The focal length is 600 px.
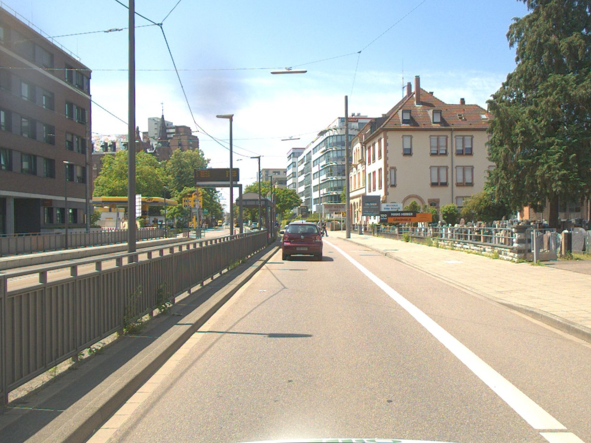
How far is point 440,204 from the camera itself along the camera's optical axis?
220ft

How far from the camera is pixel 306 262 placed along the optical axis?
70.9 ft

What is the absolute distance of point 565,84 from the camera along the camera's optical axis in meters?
26.2

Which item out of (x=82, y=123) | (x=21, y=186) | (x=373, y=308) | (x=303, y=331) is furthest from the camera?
(x=82, y=123)

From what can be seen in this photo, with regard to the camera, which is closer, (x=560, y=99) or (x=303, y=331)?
(x=303, y=331)

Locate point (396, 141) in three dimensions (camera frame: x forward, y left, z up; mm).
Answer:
(66865, -11384, 8630)

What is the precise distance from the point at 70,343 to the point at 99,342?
94 centimetres

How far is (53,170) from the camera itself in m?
55.9

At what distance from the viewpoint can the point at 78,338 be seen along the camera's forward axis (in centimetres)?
603

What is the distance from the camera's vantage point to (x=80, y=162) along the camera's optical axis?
61991mm

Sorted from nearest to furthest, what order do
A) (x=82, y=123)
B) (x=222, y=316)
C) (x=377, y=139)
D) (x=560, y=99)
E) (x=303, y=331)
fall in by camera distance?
(x=303, y=331) → (x=222, y=316) → (x=560, y=99) → (x=82, y=123) → (x=377, y=139)

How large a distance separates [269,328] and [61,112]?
180 ft

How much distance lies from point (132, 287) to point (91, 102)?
204ft

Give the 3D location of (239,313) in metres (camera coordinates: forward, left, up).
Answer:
(9.47, 0.87, -1.39)

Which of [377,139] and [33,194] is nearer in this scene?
[33,194]

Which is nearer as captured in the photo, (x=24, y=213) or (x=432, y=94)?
(x=24, y=213)

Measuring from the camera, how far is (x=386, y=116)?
78871mm

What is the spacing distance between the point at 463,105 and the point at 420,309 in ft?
215

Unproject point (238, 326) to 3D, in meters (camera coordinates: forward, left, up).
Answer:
(8.26, 0.79, -1.38)

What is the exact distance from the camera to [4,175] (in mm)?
46622

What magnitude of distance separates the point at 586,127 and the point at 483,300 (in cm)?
1972

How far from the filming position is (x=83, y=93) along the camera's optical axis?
62797 mm

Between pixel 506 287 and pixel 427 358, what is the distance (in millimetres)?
7359
